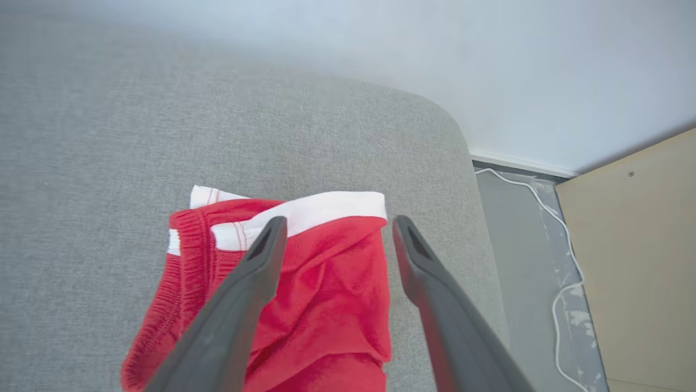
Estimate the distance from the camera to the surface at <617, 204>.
653mm

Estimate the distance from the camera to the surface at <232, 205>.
188mm

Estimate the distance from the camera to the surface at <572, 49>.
400mm

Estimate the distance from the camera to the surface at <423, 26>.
377mm

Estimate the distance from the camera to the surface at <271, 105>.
264mm

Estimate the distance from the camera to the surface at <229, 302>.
68mm

